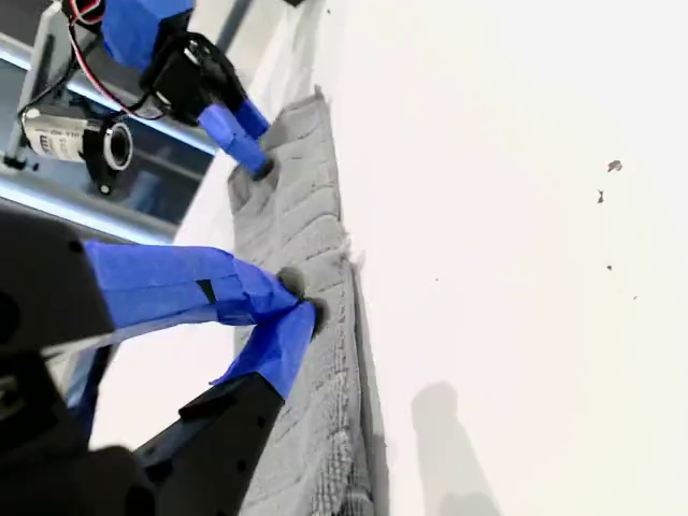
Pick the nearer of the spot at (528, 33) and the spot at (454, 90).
The spot at (528, 33).
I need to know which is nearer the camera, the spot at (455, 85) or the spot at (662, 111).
The spot at (662, 111).
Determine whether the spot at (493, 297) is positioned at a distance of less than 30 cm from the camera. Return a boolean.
True
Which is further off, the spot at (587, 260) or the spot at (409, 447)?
The spot at (409, 447).
